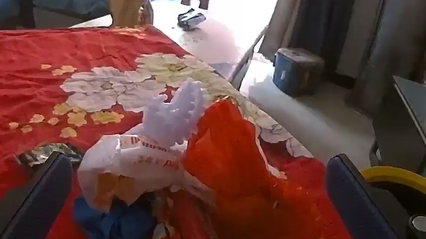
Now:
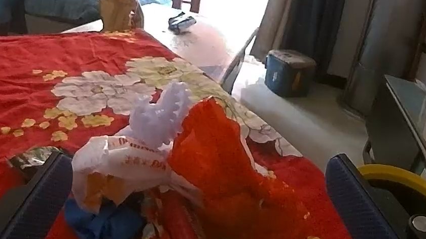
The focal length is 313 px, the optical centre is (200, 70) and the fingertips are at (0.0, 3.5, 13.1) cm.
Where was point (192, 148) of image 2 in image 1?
[207, 148]
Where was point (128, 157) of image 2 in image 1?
[141, 157]
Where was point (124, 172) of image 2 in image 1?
[136, 172]
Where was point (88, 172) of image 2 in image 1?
[99, 172]
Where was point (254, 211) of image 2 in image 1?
[267, 213]
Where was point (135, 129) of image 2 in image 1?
[148, 128]
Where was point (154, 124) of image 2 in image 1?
[169, 123]
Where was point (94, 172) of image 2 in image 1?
[105, 172]
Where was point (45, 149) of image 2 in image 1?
[54, 146]
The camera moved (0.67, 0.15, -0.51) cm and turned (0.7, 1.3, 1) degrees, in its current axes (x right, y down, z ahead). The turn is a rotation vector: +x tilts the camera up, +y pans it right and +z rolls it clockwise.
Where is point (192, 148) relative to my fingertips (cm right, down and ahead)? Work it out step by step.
In image 1: (207, 148)
Lens distortion: small
Without the rotation = (207, 148) rotated by (-0.7, -1.3, -1) degrees = (201, 152)
Shift in x = 201 − 192 = 9 px, too small to triangulate
Estimated depth ≈ 22.7 cm
Right of the camera = (x − centre x) × depth ÷ focal length = (192 − 200) × 22.7 ÷ 313 = -0.6 cm
Down from the camera = (y − centre y) × depth ÷ focal length = (148 − 70) × 22.7 ÷ 313 = 5.7 cm
Offset = (right, down, depth) − fingertips = (-0.6, 5.7, 22.7) − (0.0, 3.5, 13.1) = (-0.6, 2.2, 9.6) cm
Between the fingers? no
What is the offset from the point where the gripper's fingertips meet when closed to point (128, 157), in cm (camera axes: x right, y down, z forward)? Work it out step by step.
In image 1: (141, 157)
Lens distortion: small
Without the rotation = (141, 157) rotated by (-0.7, -1.3, -1) degrees = (135, 163)
Shift in x = 135 − 128 = 7 px, too small to triangulate
Estimated depth ≈ 23.7 cm
Right of the camera ≈ -5.7 cm
Down from the camera ≈ 6.9 cm
Offset = (right, down, depth) − fingertips = (-5.7, 6.9, 23.7) − (0.0, 3.5, 13.1) = (-5.7, 3.4, 10.6) cm
Between the fingers? no
